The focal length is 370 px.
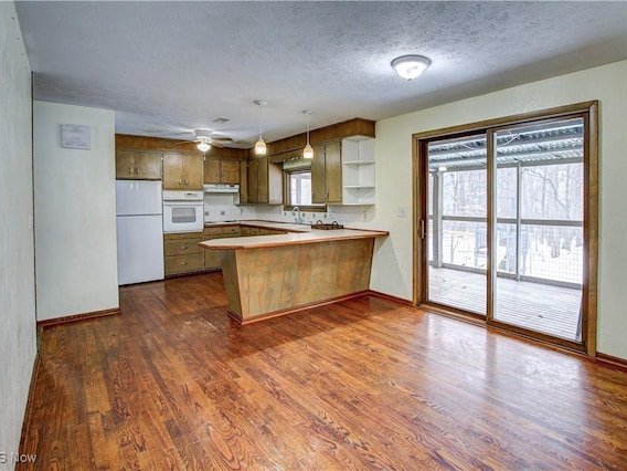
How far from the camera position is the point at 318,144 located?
547 centimetres

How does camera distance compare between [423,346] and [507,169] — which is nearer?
[423,346]

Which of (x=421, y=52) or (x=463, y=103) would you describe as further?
(x=463, y=103)

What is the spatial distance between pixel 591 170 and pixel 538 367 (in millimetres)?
1686

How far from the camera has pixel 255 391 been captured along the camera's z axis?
8.52 feet

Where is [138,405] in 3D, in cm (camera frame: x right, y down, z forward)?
(-115, 111, 246)

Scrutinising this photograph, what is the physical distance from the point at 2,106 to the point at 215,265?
5.26 metres

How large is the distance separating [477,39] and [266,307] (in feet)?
10.6

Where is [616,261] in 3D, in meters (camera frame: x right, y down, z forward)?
(2.46, 0.21, 2.87)

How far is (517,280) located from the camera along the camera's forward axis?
18.8 feet

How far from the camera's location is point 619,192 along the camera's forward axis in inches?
112

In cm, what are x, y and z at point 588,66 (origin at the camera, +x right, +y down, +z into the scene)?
(226, -138, 291)

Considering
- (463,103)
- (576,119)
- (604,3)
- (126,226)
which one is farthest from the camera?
(126,226)

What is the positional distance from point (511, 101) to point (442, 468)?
10.7 feet

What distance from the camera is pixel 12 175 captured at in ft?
7.00

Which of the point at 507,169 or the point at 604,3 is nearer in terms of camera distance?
the point at 604,3

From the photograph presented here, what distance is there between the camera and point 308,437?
2089 mm

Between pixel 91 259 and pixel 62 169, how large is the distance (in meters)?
1.02

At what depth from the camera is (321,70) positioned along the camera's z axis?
3085 mm

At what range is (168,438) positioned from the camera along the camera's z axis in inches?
83.1

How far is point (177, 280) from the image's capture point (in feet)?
20.7

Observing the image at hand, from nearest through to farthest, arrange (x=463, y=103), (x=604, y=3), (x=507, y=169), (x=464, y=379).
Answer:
(x=604, y=3), (x=464, y=379), (x=463, y=103), (x=507, y=169)

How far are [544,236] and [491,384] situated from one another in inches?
135
